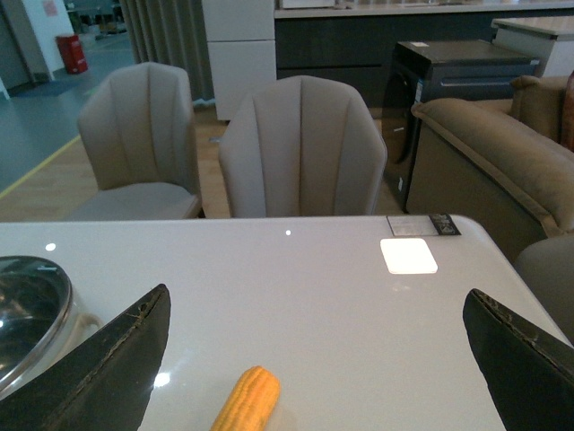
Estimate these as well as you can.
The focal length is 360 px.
Query: Gripper-frame vertical error to the bare yellow-orange corn cob seen at x=247, y=408 in m? Answer in a sentence.
Result: In the gripper frame, the bare yellow-orange corn cob seen at x=247, y=408's up/down displacement from the approach line is 0.281 m down.
Query: What is the projected distance from the fingertips to the bare yellow-orange corn cob seen at x=247, y=408 along the approach direction in m? Answer in a sentence.
Result: The forward distance from the fingertips along the gripper's axis to the bare yellow-orange corn cob seen at x=247, y=408 is 0.143 m.
Query: Check: the bare yellow-orange corn cob seen at x=247, y=408 lies to the left of the end effector?
Result: yes
